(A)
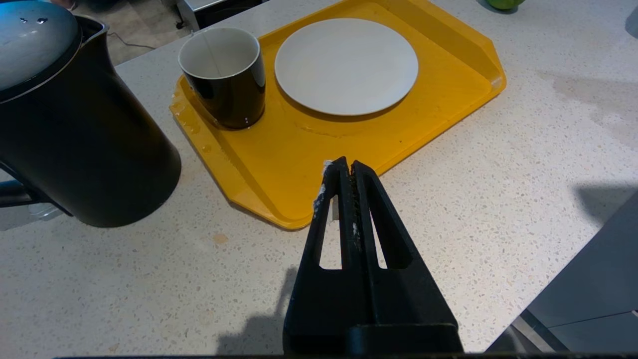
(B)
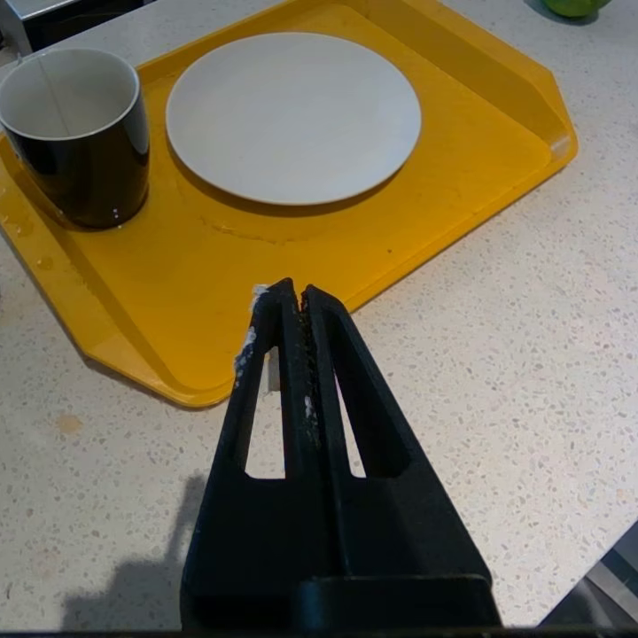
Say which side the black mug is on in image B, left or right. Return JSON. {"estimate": "left"}
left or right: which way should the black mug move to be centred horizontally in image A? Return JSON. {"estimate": "right"}
